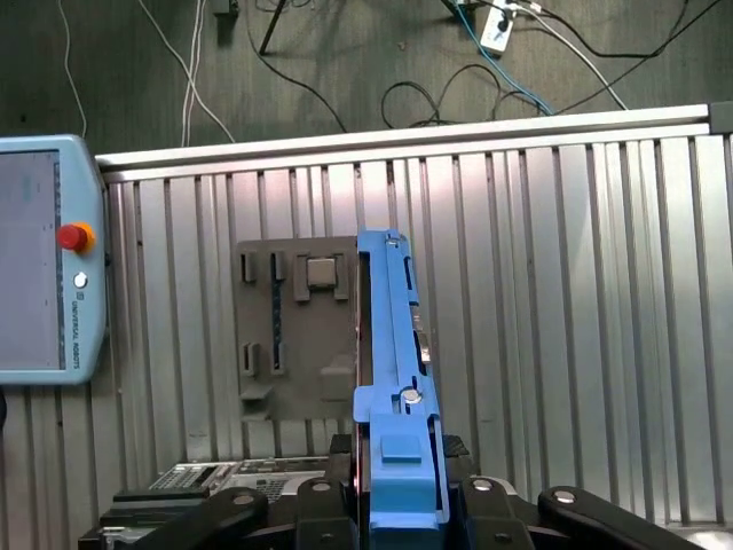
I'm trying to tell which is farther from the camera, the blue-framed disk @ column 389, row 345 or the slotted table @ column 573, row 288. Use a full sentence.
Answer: Looking at the blue-framed disk @ column 389, row 345 and the slotted table @ column 573, row 288, the one further back is the slotted table.
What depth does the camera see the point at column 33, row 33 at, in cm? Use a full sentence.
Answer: Along the camera's viewing axis, the point at column 33, row 33 is 149.2 centimeters out.
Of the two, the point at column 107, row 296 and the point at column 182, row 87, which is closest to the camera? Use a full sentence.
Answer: Between the point at column 107, row 296 and the point at column 182, row 87, the one more in the foreground is the point at column 107, row 296.
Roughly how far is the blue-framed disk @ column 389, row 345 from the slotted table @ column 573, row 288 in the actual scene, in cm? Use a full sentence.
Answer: The estimated distance from the slotted table @ column 573, row 288 to the blue-framed disk @ column 389, row 345 is 44.8 centimeters.
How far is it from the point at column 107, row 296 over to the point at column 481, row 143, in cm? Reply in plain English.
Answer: Straight-line distance, the point at column 107, row 296 to the point at column 481, row 143: 49.9 centimeters.
